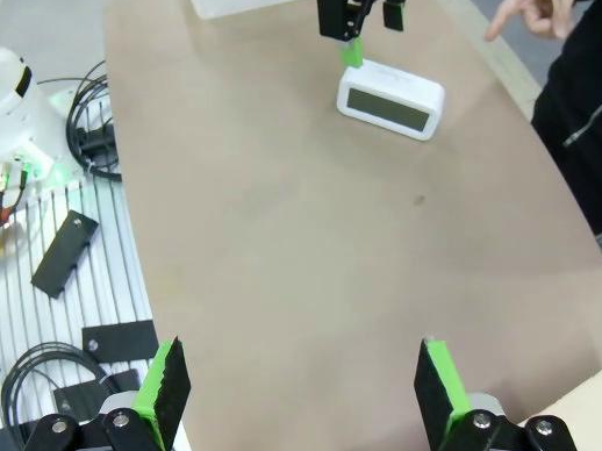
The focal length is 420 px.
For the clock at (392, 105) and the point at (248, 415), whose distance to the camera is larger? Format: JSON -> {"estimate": "clock at (392, 105)"}
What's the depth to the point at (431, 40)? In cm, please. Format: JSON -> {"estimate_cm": 63.7}
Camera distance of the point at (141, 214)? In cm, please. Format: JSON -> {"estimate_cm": 51.4}
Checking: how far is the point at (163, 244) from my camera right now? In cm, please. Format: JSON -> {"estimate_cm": 49.9}
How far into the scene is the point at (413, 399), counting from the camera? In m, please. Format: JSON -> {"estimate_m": 0.432}
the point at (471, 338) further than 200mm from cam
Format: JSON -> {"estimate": true}
